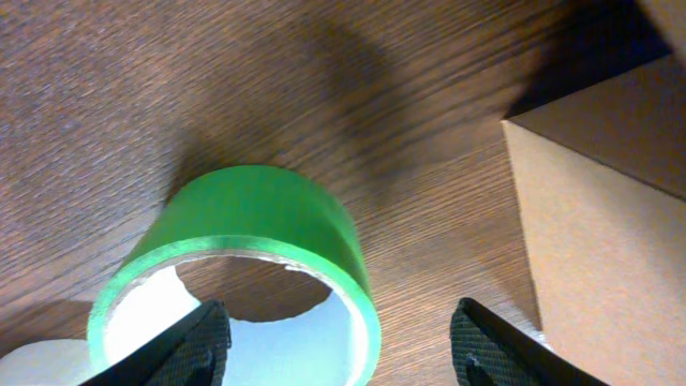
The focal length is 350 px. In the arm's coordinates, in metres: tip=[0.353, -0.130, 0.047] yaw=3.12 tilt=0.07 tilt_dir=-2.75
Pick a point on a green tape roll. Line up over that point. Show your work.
Green tape roll: pixel (258, 247)
Where the gripper would land: (340, 295)
Gap right in the picture ~ -0.022 m
Gap up in the picture ~ 0.018 m
Picture right, in the arm's axes = (cos(yaw), sin(yaw)) = (cos(3.12), sin(3.12)) = (-1.000, 0.022)
Picture up, in the arm's axes = (-sin(yaw), cos(yaw)) = (-0.022, -1.000)
Move = gap right * picture right + gap up * picture up = -0.022 * (-1.000, 0.022) + 0.018 * (-0.022, -1.000) = (0.022, -0.018) m
Goal = tip + move = (0.353, -0.130) + (0.022, -0.018) = (0.375, -0.148) m
Distance to move = sqrt(0.022**2 + (-0.018)**2) = 0.028 m
Lined up to begin with (within 0.02 m)? 0.028 >= 0.02, so no
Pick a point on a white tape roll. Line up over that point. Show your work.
White tape roll: pixel (32, 362)
Where the gripper would land: (340, 295)
Gap right in the picture ~ -0.139 m
Gap up in the picture ~ -0.067 m
Picture right, in the arm's axes = (cos(yaw), sin(yaw)) = (cos(3.12), sin(3.12)) = (-1.000, 0.022)
Picture up, in the arm's axes = (-sin(yaw), cos(yaw)) = (-0.022, -1.000)
Move = gap right * picture right + gap up * picture up = -0.139 * (-1.000, 0.022) + (-0.067) * (-0.022, -1.000) = (0.140, 0.064) m
Goal = tip + move = (0.353, -0.130) + (0.140, 0.064) = (0.493, -0.066) m
Distance to move = sqrt(0.140**2 + 0.064**2) = 0.154 m
Lined up to begin with (within 0.02 m)? 0.154 >= 0.02, so no
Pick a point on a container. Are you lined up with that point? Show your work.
Container: pixel (600, 204)
Where the gripper would land: (340, 295)
Gap right in the picture ~ 0.067 m
Gap up in the picture ~ 0.030 m
Picture right, in the arm's axes = (cos(yaw), sin(yaw)) = (cos(3.12), sin(3.12)) = (-1.000, 0.022)
Picture up, in the arm's axes = (-sin(yaw), cos(yaw)) = (-0.022, -1.000)
Move = gap right * picture right + gap up * picture up = 0.067 * (-1.000, 0.022) + 0.030 * (-0.022, -1.000) = (-0.068, -0.029) m
Goal = tip + move = (0.353, -0.130) + (-0.068, -0.029) = (0.285, -0.159) m
Distance to move = sqrt((-0.068)**2 + (-0.029)**2) = 0.074 m
Lined up (within 0.02 m)? 0.074 >= 0.02, so no
